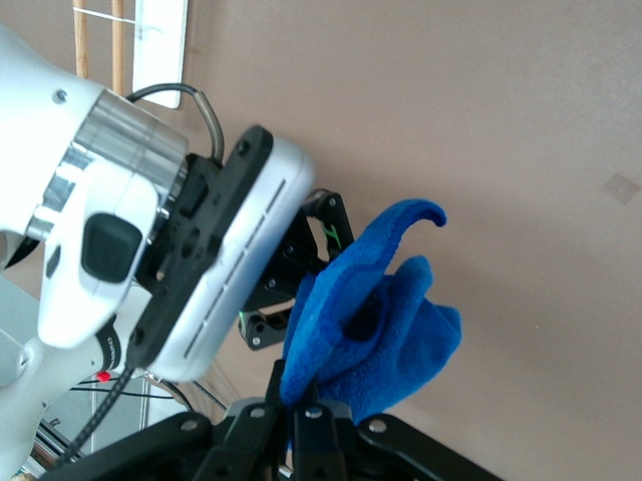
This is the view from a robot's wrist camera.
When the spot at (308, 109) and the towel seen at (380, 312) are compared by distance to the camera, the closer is the towel seen at (380, 312).
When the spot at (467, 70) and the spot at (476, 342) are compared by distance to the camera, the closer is the spot at (467, 70).
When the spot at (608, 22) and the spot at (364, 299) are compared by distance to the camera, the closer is the spot at (364, 299).
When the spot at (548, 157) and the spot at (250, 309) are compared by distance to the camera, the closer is the spot at (250, 309).
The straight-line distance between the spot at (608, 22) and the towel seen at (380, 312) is 43.9 cm.
